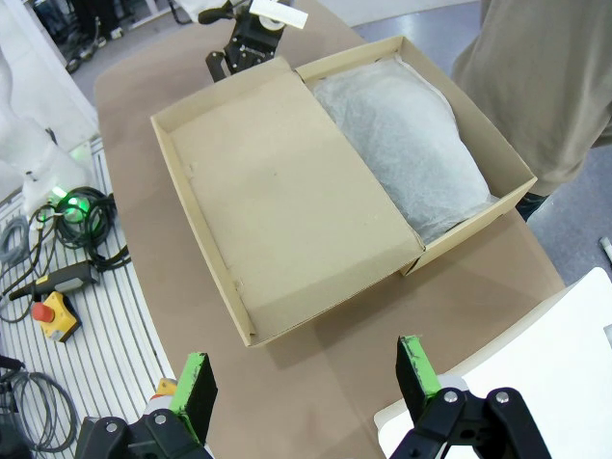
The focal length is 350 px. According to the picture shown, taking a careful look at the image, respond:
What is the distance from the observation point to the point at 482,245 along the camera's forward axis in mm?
446

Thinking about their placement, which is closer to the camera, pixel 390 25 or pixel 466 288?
pixel 466 288

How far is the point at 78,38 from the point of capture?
2.125 m

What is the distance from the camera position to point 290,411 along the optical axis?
0.422 m

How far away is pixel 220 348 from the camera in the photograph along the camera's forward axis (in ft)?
1.560

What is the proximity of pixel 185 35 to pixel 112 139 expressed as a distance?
34.2cm

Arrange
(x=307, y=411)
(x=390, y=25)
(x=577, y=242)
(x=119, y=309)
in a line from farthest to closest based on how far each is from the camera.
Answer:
(x=390, y=25)
(x=577, y=242)
(x=119, y=309)
(x=307, y=411)

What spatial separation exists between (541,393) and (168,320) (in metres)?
0.518

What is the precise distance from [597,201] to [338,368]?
1.538m

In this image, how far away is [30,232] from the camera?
683 mm

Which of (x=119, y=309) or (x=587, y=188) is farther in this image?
(x=587, y=188)

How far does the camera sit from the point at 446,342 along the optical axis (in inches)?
16.19

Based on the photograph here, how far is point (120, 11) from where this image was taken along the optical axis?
2070 millimetres

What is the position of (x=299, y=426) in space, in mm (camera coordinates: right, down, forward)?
(-8, 258, 412)

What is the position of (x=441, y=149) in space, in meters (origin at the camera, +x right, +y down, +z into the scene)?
(0.186, -0.110, 0.450)

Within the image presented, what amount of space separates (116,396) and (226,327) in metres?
0.285

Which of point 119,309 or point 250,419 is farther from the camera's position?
point 119,309

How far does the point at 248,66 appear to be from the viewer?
0.478 m

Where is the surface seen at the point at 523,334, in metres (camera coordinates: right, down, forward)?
(0.235, 0.110, 0.316)

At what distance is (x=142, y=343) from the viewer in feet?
1.853

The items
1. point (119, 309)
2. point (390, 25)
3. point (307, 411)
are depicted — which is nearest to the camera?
point (307, 411)

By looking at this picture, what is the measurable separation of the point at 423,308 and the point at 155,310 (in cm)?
40.3

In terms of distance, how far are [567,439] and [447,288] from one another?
0.256 m
